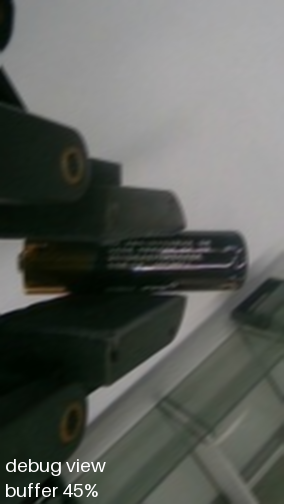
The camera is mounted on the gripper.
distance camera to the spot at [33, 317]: 8.3 cm.
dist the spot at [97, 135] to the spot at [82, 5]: 5.3 cm.
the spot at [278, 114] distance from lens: 21.8 cm.
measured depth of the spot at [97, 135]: 18.6 cm.
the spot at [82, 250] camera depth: 9.8 cm.
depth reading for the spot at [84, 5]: 18.3 cm.
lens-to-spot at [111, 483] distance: 16.4 cm.
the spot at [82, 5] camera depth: 18.2 cm.
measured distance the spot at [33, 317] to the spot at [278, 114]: 17.8 cm.
